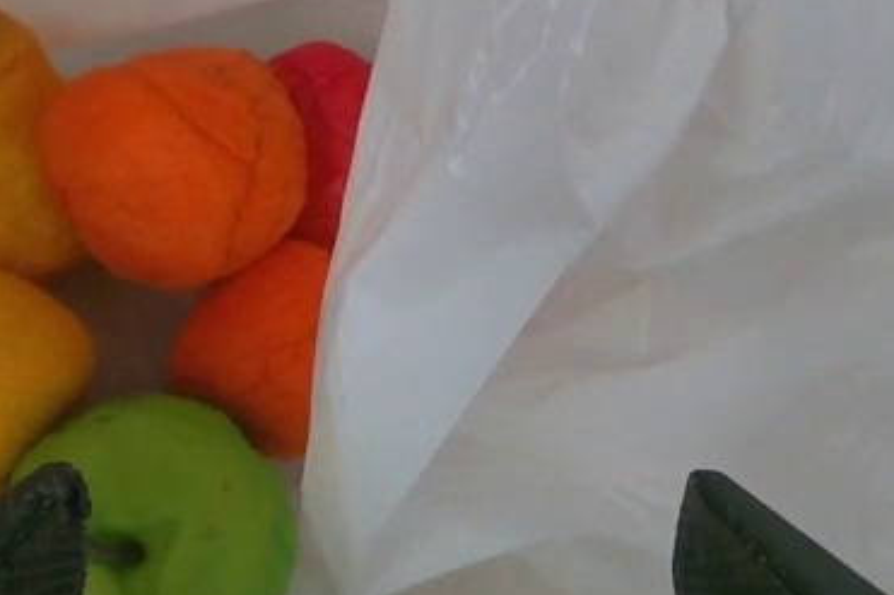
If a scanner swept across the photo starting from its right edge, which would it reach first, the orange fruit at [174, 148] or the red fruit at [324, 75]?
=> The red fruit
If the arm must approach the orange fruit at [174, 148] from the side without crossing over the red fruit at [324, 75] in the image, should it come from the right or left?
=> Left
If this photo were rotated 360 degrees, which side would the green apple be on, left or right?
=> Left
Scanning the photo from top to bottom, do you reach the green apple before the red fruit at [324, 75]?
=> No
